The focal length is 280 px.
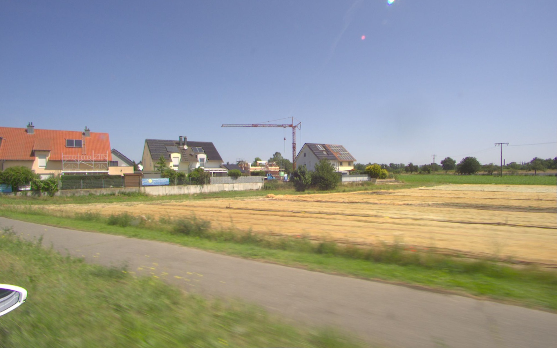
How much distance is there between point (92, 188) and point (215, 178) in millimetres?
18471

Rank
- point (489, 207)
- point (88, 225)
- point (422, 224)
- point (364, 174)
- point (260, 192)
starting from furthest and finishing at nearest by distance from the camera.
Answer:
point (364, 174), point (260, 192), point (489, 207), point (422, 224), point (88, 225)

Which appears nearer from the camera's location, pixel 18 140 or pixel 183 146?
pixel 18 140

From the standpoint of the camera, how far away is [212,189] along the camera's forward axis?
50.3 m

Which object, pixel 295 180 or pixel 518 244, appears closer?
pixel 518 244

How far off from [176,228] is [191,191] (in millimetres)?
39543

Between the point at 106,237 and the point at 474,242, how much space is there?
1246 cm

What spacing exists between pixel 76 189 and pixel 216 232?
39620 millimetres

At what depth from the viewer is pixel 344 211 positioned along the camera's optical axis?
1999cm

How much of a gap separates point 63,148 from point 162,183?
59.6 feet

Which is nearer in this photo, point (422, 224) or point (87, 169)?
point (422, 224)

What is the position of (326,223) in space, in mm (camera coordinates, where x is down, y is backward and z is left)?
(2181, -14677, -2460)

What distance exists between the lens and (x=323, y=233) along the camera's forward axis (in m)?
10.8

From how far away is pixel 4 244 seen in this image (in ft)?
23.5

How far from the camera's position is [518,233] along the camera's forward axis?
12.0 meters

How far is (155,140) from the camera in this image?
199 ft

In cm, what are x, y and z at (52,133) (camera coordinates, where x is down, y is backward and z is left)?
(-758, -4911, 3909)

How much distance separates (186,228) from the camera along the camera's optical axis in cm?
1015

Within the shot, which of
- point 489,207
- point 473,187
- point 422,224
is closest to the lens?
point 422,224

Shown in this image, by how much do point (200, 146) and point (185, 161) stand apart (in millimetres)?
7687

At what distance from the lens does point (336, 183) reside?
5934cm

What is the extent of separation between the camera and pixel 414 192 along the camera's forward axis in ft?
160

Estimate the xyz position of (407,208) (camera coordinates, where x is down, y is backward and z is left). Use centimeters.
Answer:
(222, -2251, -1013)
